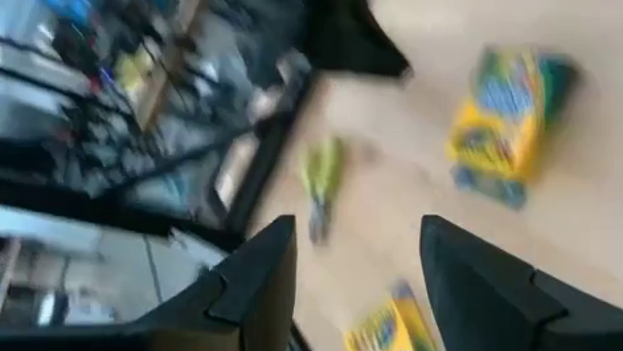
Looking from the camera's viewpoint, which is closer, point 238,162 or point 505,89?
point 505,89

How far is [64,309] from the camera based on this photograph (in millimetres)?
3870

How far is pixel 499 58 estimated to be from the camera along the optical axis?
35.0 centimetres

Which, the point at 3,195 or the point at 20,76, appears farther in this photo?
the point at 20,76

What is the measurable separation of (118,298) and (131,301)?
42.6 centimetres

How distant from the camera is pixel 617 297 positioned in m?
0.257

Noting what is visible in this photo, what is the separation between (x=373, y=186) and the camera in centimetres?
47.6

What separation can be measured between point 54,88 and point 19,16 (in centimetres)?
274.5

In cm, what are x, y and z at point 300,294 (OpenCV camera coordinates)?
(-1.3, 14.5, 53.1)

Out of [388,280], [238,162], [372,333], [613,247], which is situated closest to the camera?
[613,247]

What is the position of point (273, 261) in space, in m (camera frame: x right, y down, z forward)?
(-0.007, 0.015, 0.078)

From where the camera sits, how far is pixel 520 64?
13.06 inches

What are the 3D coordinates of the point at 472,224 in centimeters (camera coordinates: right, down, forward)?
(13.5, 4.1, 35.6)

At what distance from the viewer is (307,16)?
1.014ft

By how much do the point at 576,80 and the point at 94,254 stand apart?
589.7cm

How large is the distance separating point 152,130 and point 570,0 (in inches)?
68.95

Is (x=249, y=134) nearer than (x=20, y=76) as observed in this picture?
Yes

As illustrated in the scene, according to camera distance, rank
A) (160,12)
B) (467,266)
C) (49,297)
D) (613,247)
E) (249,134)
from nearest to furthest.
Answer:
(467,266), (613,247), (249,134), (160,12), (49,297)

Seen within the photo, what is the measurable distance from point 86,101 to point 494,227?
1958 millimetres

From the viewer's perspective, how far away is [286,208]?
0.620 m

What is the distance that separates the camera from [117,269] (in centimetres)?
476.9

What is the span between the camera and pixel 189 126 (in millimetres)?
1946

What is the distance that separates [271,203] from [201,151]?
129 millimetres
